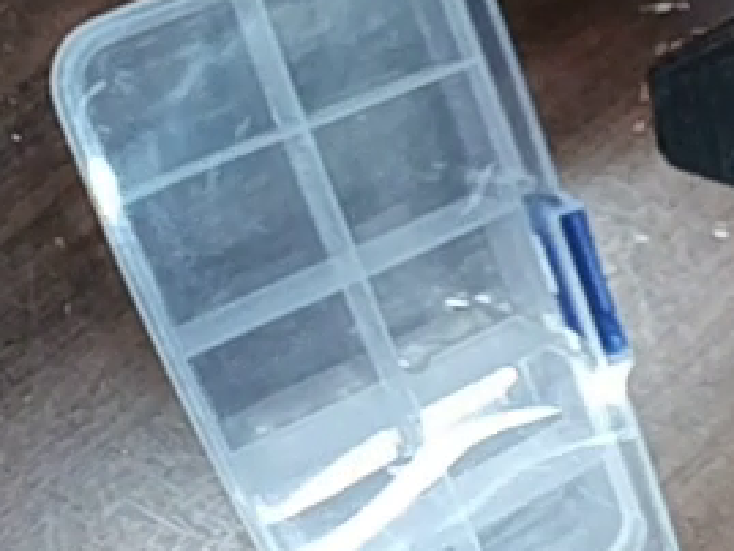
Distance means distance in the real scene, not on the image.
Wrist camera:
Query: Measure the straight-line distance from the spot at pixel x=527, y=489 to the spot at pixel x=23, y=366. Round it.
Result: 0.10 meters
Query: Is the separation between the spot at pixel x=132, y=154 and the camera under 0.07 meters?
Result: nope
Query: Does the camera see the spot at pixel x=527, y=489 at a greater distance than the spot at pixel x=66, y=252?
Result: yep
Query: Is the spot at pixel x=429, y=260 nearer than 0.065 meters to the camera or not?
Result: nope
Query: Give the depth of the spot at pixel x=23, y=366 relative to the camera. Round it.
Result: 0.15 meters
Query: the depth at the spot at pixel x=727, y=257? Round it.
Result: 0.19 meters
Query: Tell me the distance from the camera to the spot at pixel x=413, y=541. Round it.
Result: 0.17 meters
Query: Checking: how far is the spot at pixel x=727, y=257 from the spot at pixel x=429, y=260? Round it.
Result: 0.07 meters
